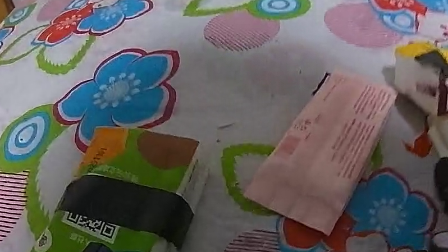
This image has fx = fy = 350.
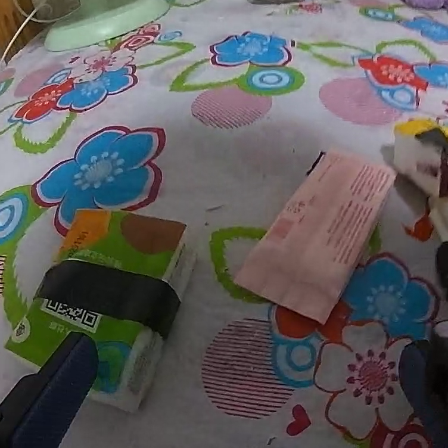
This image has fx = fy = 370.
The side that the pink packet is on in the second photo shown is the right.
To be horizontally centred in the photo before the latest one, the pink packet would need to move left.
